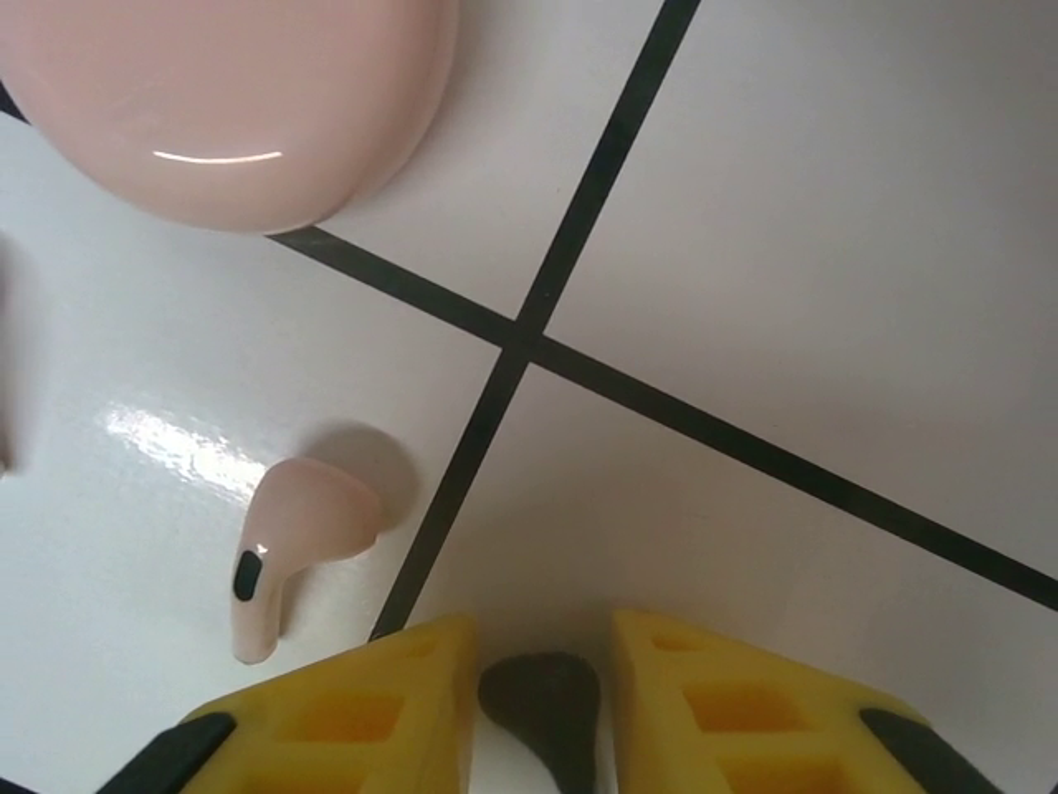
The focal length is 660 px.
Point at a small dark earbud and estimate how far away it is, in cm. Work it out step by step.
Location: (538, 703)
Endpoints: (493, 722), (597, 722)
Apparent size = 597 − 493 = 104 px
True size ≈ 1.5 cm
Distance = focal length × true size / apparent size = 660 × 1.5 / 104 = 9.5 cm
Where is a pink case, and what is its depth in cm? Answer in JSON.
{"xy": [232, 100], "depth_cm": 6.6}
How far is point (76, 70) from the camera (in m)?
0.066
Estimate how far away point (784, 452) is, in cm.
8.7
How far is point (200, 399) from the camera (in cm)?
8.9
